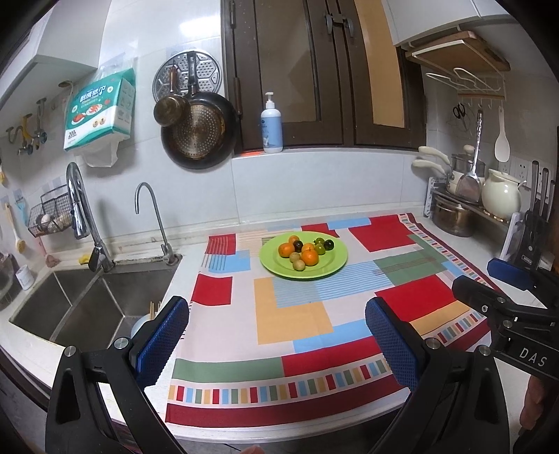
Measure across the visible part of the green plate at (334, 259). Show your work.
Actual span: about 21.7 cm
Opposite edges: (259, 255), (347, 255)
Apparent span = 347 - 259 = 88 px
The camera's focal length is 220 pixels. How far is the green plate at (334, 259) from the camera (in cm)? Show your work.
Distance from the camera = focal length * actual span / apparent span = 220 * 21.7 / 88 = 54.2 cm
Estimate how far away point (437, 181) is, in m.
0.636
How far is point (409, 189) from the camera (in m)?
0.686
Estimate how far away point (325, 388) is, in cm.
23.5
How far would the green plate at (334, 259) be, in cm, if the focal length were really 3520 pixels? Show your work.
Distance from the camera = focal length * actual span / apparent span = 3520 * 21.7 / 88 = 868.0 cm
